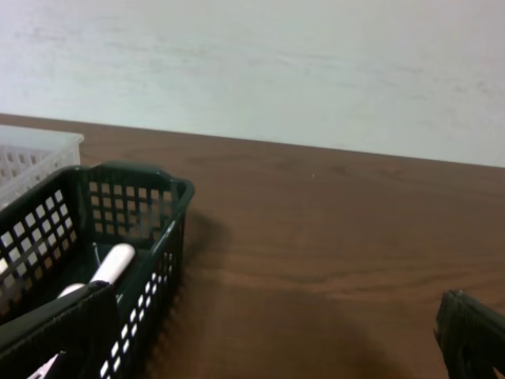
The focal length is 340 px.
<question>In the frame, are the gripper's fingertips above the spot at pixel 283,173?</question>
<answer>No.</answer>
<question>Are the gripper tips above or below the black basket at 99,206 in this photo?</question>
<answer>Below.</answer>
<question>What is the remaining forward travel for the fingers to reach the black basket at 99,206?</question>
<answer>Approx. 22.3 centimetres.</answer>
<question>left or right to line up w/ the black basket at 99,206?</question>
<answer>Left.</answer>
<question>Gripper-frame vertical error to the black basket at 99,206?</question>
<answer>8.4 centimetres down.</answer>
